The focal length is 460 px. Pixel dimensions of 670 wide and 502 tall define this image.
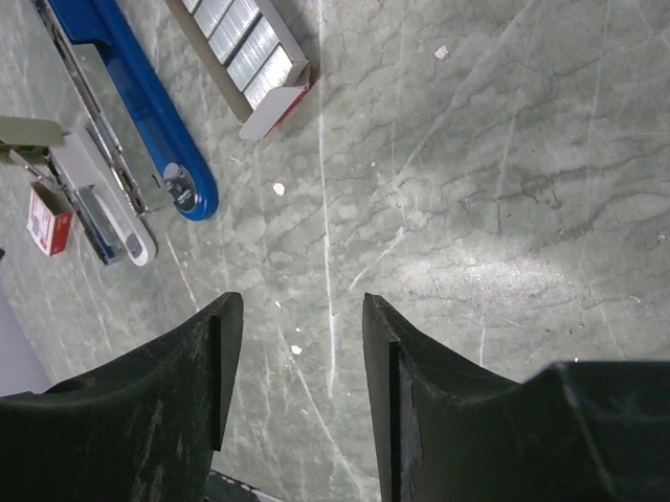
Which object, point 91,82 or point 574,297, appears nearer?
point 574,297

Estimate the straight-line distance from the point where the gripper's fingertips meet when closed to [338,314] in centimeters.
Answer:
7.9

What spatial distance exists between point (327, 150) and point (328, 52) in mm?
38

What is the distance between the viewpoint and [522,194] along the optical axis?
15.0 cm

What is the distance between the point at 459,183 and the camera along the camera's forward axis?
162 mm

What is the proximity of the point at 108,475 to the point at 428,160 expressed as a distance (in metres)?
0.139

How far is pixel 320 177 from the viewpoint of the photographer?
19.8 centimetres

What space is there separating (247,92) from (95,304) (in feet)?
1.051

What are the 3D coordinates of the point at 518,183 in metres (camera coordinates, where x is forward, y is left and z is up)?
(0.150, -0.060, 0.022)

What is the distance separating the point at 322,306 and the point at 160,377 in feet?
0.498

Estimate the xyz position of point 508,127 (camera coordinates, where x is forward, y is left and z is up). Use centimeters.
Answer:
(14.5, -5.5, 3.9)

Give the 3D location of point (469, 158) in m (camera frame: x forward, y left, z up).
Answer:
(0.156, -0.046, 0.032)

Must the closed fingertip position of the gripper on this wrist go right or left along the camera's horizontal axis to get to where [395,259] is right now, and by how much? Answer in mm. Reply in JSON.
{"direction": "right", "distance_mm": 36}

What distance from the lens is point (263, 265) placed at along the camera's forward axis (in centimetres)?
24.6

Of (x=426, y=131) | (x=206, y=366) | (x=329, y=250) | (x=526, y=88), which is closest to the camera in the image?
(x=206, y=366)

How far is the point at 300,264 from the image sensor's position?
228 mm

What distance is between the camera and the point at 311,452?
0.954 ft

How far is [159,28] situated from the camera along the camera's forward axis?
223mm

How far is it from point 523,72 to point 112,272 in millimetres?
346

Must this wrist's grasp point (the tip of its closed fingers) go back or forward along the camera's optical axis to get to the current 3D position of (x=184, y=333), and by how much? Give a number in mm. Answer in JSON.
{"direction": "back", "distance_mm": 42}

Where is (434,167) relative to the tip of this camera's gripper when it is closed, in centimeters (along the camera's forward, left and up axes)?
(1.6, -4.7, 4.8)

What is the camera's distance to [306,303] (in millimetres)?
237

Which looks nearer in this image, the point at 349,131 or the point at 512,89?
the point at 512,89

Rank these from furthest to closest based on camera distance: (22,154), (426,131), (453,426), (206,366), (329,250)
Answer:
(22,154) > (329,250) > (426,131) > (206,366) > (453,426)

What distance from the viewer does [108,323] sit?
42.3 centimetres

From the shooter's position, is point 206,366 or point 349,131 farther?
point 349,131
